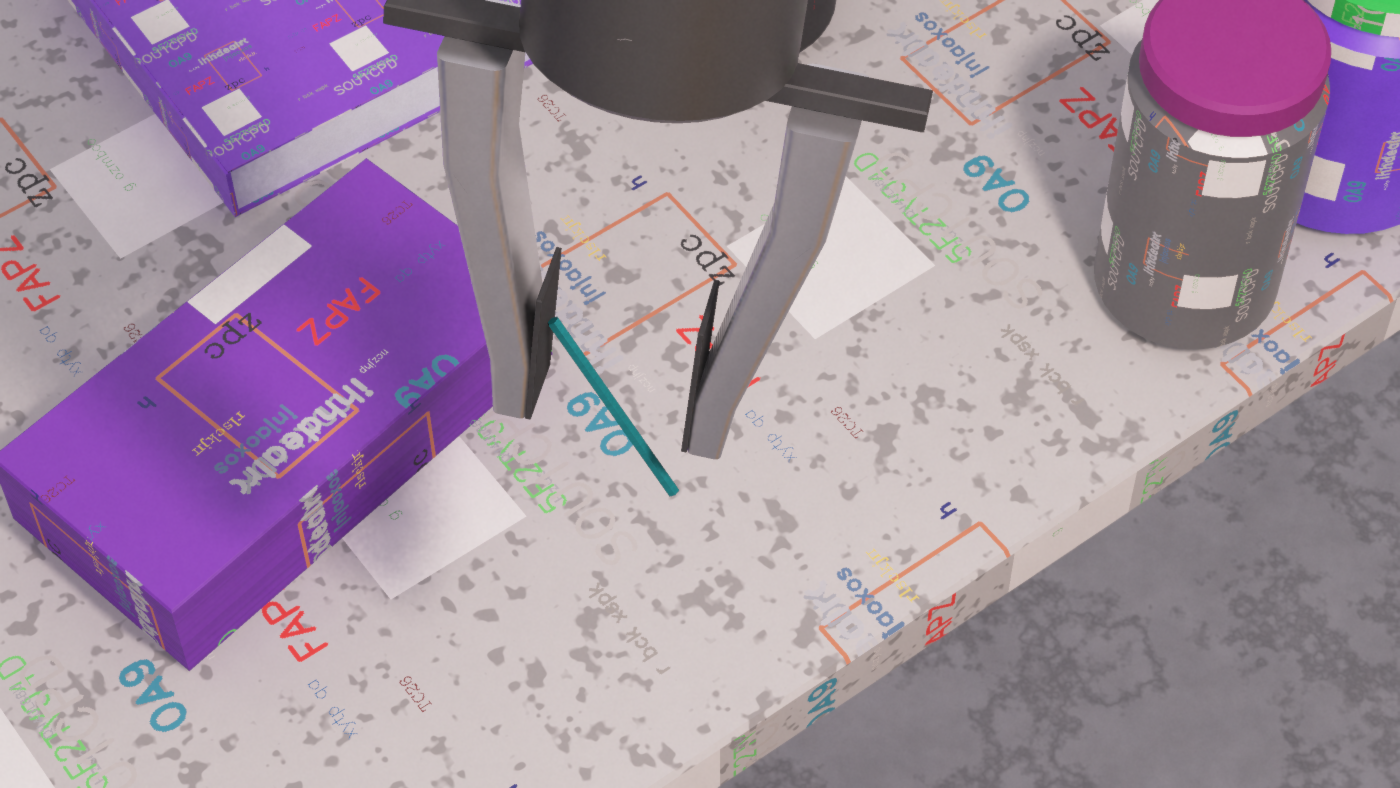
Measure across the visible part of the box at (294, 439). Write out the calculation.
Physical size: about 9.7 cm
Endpoints: (179, 307), (363, 518)
Size in pixels = sqrt((363 - 179)^2 + (518 - 307)^2) = 280 px
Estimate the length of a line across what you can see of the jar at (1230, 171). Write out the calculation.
Physical size: about 6.4 cm
Endpoints: (1114, 151), (1305, 185)
Size in pixels = sqrt((1305 - 1114)^2 + (185 - 151)^2) = 194 px
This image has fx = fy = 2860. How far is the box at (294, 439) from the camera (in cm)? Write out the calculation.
Distance from the camera = focal length * physical size / size in pixels = 2860 * 9.7 / 280 = 99.1 cm
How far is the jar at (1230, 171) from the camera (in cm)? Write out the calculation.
Distance from the camera = focal length * physical size / size in pixels = 2860 * 6.4 / 194 = 94.4 cm
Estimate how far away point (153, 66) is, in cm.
106.7
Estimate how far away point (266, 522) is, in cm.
93.6
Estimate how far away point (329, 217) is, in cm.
100.9
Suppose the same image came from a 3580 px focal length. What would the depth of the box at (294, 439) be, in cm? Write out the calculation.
Distance from the camera = focal length * physical size / size in pixels = 3580 * 9.7 / 280 = 124.0 cm
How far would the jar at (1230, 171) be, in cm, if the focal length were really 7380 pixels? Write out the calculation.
Distance from the camera = focal length * physical size / size in pixels = 7380 * 6.4 / 194 = 243.5 cm
